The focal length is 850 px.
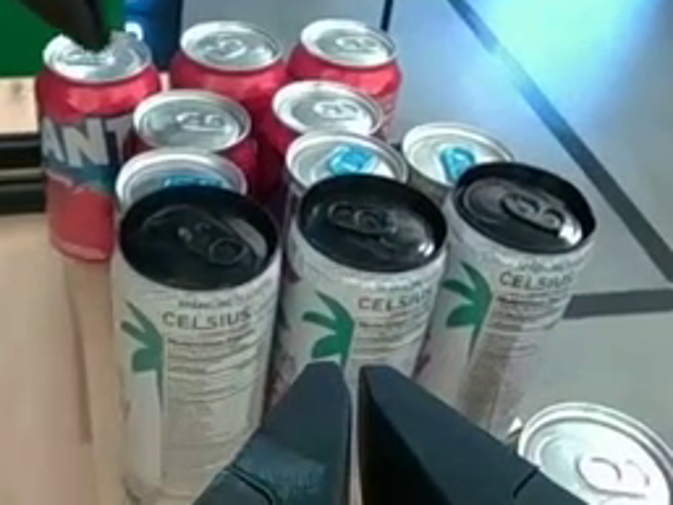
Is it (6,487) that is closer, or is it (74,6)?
(74,6)

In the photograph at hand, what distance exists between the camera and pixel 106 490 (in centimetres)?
38.0

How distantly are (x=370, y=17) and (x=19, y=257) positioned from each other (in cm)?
248.8

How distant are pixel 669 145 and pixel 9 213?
2.236 meters

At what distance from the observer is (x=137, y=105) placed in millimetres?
397

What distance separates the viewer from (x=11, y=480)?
42.5cm

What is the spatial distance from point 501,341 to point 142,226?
0.141m

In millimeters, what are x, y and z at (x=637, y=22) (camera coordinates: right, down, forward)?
(1067, -820, 3098)

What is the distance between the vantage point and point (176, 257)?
0.273 m

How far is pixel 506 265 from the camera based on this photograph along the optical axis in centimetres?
30.4

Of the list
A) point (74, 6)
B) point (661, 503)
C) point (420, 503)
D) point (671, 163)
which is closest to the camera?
point (420, 503)

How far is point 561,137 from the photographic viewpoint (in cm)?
242.0

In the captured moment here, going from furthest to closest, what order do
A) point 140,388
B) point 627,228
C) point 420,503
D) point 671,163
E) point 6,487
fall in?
point 671,163 > point 627,228 > point 6,487 > point 140,388 > point 420,503

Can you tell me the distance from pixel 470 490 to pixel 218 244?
8.55 inches

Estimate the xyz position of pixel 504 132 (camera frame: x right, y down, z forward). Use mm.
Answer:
(461, -335, 2406)

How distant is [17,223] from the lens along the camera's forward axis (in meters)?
0.576

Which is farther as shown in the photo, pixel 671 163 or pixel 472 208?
pixel 671 163

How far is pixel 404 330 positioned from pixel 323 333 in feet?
0.093

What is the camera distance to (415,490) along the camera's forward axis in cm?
7.8

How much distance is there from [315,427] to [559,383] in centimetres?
167.8

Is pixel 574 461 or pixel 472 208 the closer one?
pixel 574 461

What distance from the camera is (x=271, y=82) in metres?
0.444

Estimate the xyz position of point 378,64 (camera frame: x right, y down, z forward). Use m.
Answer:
(0.022, -0.102, 0.465)
